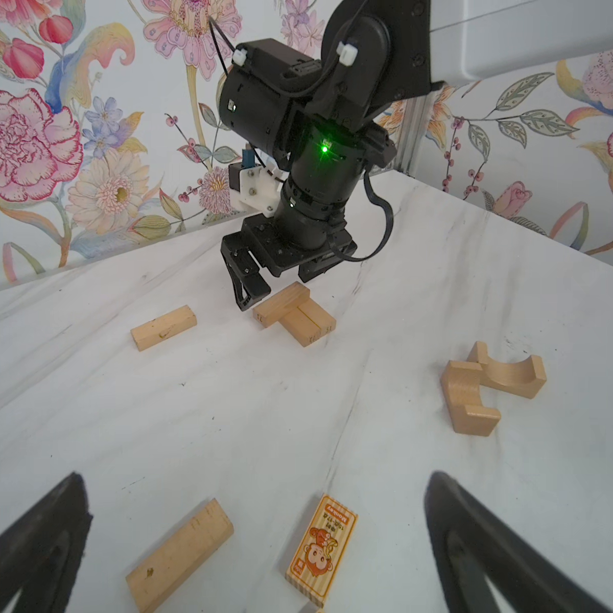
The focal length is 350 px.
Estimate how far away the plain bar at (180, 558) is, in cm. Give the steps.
Real size ≈ 3.0 cm
Edge pixels: (162, 540), (193, 572)
Size in pixels = √((193 − 162)² + (572 − 540)²) = 45 px
Depth = focal length × real size ÷ size in pixels = 350 × 3.0 ÷ 45 = 23.3 cm
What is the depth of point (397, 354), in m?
0.391
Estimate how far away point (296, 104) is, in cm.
25.7
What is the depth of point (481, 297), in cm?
45.8
